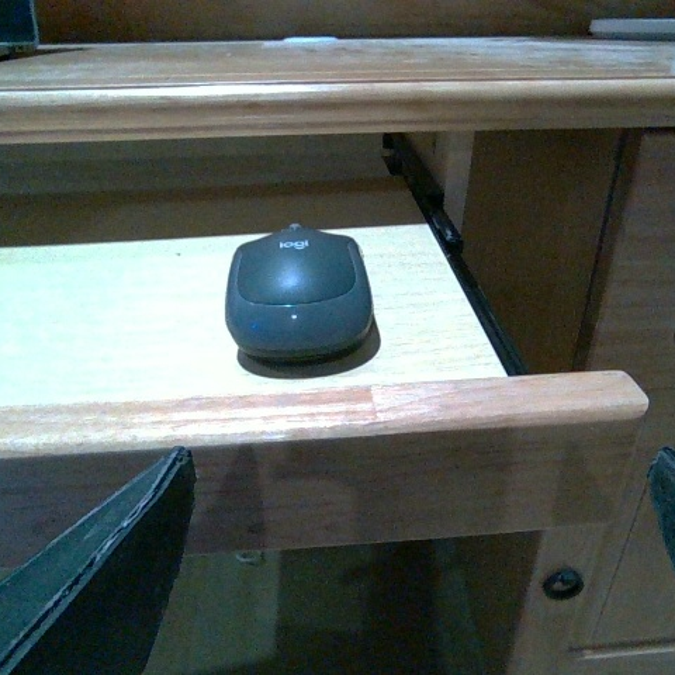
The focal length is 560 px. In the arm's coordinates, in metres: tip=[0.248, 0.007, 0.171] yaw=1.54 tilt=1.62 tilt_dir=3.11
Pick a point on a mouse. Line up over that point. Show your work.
Mouse: pixel (297, 303)
Where the gripper would land: (413, 655)
Error right in the image ≈ -0.037 m
Error up in the image ≈ 0.114 m
Image right, in the arm's axes = (cos(yaw), sin(yaw)) = (cos(1.54), sin(1.54)) = (0.031, 1.000)
Image up, in the arm's axes = (-sin(yaw), cos(yaw)) = (-1.000, 0.031)
Move = error right × image right + error up × image up = -0.037 × (0.031, 1.000) + 0.114 × (-1.000, 0.031) = (-0.115, -0.033) m
Goal = tip + move = (0.248, 0.007) + (-0.115, -0.033) = (0.133, -0.026) m
Distance to move = √((-0.115)² + (-0.033)²) = 0.120 m
Lined up before moving (within 0.02 m)? 0.120 ≥ 0.02, so no
